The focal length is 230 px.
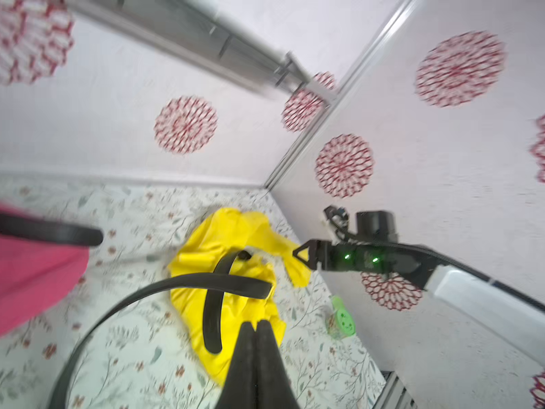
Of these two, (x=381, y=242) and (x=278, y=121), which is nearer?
(x=381, y=242)

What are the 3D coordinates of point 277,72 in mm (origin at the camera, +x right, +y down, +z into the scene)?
(9, -278, 510)

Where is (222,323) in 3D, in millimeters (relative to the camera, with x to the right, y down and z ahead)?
(-102, 228, 462)

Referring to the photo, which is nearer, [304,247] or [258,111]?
[304,247]

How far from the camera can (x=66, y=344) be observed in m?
0.32

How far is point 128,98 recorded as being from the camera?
461 millimetres

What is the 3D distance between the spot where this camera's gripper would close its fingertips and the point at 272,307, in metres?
0.49

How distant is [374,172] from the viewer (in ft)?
2.50

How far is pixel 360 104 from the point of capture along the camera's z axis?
0.78m

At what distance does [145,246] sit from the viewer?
48.3 cm

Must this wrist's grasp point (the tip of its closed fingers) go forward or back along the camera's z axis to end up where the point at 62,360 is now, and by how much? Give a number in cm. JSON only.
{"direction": "forward", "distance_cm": 21.5}

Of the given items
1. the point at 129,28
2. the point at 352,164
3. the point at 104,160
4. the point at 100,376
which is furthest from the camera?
the point at 352,164

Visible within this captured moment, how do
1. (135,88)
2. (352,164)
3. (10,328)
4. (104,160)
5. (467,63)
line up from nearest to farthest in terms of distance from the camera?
(10,328) → (135,88) → (104,160) → (467,63) → (352,164)

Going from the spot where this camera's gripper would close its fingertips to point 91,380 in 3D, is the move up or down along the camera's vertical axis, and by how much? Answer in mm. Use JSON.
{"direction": "down", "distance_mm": 189}

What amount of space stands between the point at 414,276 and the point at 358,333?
1.575 ft

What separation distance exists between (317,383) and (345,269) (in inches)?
10.10

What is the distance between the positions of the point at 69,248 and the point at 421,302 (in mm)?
839

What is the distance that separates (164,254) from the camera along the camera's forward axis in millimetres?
497

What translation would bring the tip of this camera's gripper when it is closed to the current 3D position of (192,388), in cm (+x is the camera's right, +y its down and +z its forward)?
(-13.0, 24.4, 28.8)

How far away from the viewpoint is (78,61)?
0.38 m

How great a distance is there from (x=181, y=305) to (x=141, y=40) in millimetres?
476

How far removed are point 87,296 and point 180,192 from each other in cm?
32.8

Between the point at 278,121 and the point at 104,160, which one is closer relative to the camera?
the point at 104,160

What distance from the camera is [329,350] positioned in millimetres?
611

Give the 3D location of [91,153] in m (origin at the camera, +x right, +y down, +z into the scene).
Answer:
(-0.416, -0.110, 0.499)

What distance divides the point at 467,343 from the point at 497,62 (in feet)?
2.12

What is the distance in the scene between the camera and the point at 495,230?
0.59 m
